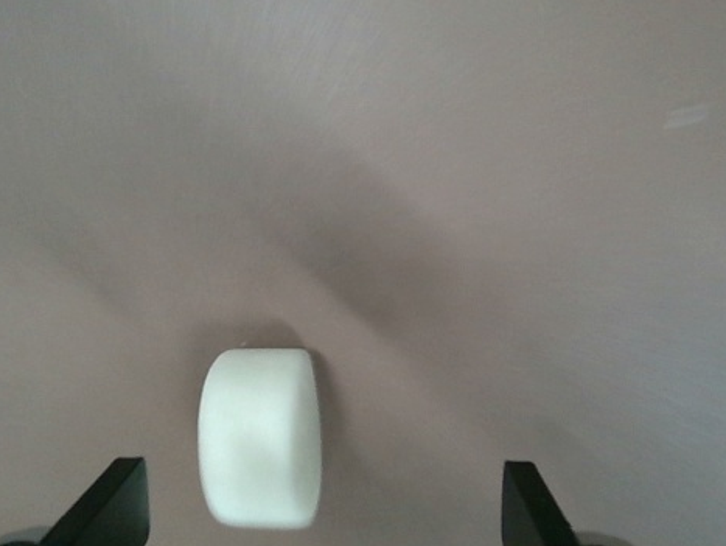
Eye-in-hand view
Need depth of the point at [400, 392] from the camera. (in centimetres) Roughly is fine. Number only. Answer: 23
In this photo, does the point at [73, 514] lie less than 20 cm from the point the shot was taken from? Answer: Yes.
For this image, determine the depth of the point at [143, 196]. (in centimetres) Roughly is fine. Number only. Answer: 23
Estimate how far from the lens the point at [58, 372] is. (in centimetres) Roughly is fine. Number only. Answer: 24
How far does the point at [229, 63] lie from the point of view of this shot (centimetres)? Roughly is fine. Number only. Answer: 22
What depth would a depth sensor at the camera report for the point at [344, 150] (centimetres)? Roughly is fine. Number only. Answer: 22
